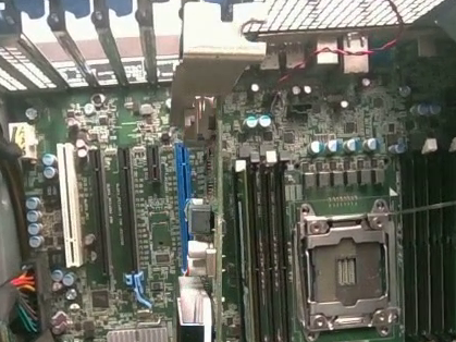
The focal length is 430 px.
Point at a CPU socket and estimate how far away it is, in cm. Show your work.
Position in the image: (344, 248)
Opposite edges: (341, 215), (349, 327)
Size in pixels = sqrt((349 - 341)^2 + (327 - 215)^2) = 112 px
Actual size: about 8.3 cm
Depth = focal length * actual size / size in pixels = 430 * 8.3 / 112 = 31.9 cm
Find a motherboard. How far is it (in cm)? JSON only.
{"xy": [322, 188], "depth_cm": 31.3}
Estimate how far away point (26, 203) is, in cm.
30.4
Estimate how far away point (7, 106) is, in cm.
30.3
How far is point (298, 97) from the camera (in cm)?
30.6
